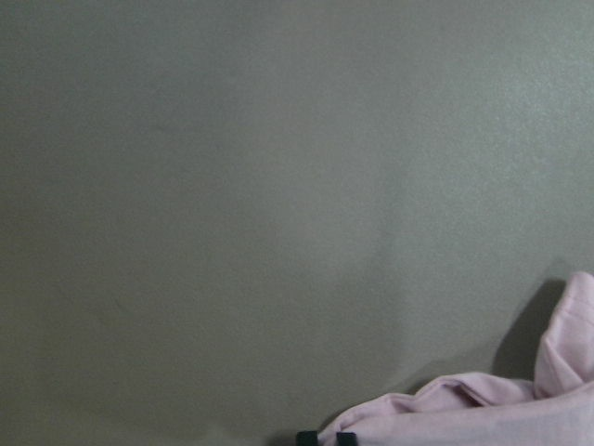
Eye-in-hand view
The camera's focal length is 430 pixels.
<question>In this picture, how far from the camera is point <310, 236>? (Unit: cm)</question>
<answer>17.1 centimeters</answer>
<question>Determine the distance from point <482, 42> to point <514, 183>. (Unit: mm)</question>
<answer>63 millimeters</answer>
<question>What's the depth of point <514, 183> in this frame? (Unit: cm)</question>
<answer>18.4 centimeters</answer>
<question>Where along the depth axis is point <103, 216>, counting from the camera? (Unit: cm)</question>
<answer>16.2 centimeters</answer>
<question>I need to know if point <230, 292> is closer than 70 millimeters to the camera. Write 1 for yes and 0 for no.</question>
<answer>0</answer>
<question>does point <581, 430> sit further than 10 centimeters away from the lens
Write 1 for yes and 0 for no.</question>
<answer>1</answer>
